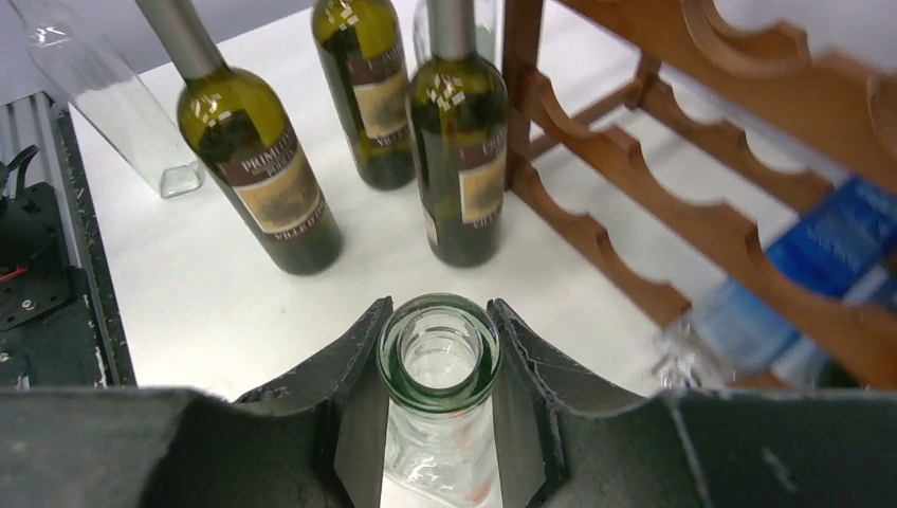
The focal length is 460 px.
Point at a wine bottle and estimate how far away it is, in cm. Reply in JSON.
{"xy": [456, 89], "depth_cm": 29.3}
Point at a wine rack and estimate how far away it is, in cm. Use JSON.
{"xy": [823, 97], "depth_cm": 20.6}
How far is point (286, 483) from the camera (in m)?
0.06
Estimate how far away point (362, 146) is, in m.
0.46
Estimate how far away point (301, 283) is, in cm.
46.4
